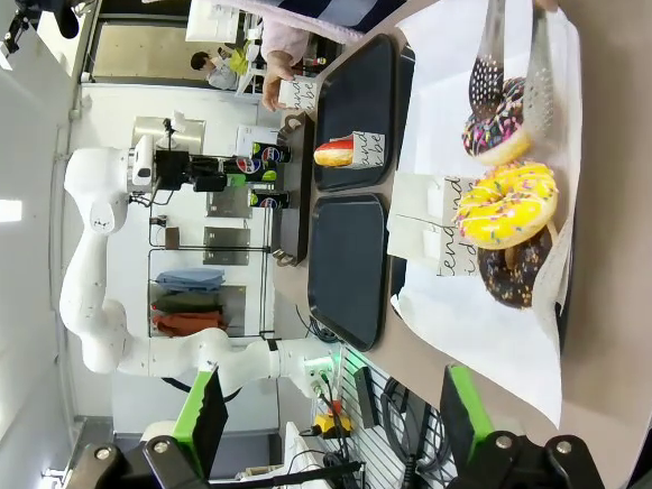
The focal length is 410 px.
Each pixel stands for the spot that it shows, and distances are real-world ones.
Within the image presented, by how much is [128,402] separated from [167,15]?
4.527 metres

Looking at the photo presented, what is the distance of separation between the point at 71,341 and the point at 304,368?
4.081 metres

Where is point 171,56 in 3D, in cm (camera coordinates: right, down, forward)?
(-178.7, -222.0, 422.0)

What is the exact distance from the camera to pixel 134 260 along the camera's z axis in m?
4.282

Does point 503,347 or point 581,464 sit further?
point 503,347

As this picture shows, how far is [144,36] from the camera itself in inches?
159.84

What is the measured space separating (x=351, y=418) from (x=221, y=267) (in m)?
3.979

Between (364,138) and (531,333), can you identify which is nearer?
(531,333)

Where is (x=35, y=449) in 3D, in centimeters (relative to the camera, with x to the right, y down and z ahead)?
(-274.0, 190.4, 280.8)

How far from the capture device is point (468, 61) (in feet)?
1.308

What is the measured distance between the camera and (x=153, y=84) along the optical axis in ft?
13.672

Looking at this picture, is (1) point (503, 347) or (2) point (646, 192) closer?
(2) point (646, 192)

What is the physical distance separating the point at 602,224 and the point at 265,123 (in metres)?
4.747

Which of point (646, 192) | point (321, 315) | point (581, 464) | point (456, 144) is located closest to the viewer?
point (581, 464)

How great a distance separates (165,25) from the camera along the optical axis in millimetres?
4134

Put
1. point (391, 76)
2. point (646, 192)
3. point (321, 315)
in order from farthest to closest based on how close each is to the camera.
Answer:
point (321, 315) → point (391, 76) → point (646, 192)

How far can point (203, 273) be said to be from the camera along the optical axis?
465.3 centimetres

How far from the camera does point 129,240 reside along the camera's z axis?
424.2 cm

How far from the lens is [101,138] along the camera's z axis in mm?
3991

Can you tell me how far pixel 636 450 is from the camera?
0.218 m

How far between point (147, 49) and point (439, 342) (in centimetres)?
488.8

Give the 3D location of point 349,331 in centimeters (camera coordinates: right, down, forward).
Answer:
(4.1, 15.0, 69.5)

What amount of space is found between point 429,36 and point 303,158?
537mm
